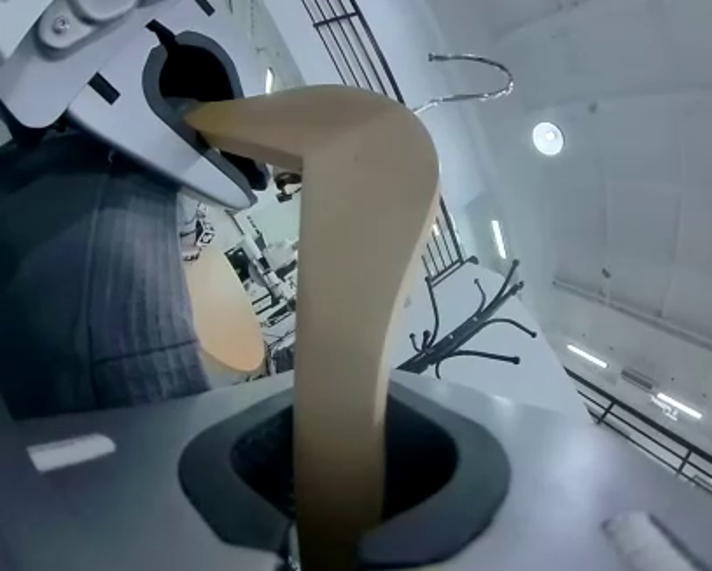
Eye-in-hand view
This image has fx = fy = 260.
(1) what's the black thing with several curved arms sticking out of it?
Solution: it looks like a coat rack.
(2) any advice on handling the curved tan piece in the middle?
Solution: hold it gently, don't bend it
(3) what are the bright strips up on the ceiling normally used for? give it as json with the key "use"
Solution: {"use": "lighting the room"}
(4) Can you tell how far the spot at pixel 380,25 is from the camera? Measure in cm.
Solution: 319 cm
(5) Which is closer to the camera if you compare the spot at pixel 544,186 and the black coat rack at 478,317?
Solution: the black coat rack at 478,317
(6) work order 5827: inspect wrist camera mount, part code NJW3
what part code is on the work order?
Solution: the part code is NJW3.
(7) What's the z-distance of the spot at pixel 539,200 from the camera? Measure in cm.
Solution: 507 cm
